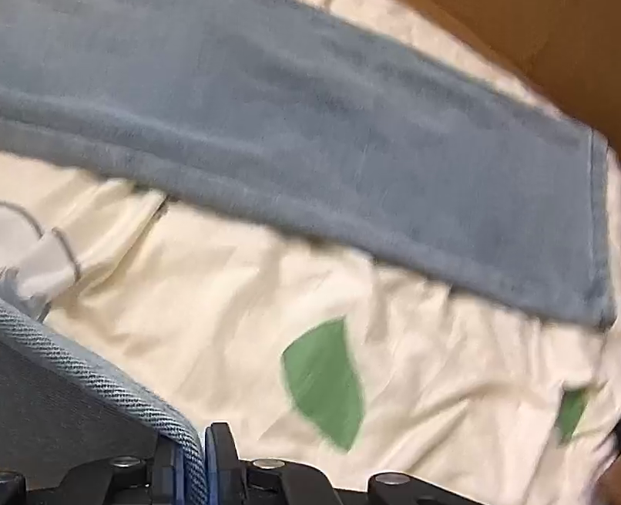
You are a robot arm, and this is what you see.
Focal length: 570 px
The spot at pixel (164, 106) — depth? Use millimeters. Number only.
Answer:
389
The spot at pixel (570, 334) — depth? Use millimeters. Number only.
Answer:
420
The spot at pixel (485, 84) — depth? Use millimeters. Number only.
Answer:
507
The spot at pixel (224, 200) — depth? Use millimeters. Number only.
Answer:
369
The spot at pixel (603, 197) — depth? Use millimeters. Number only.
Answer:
486
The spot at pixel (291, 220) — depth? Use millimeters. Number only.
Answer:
378
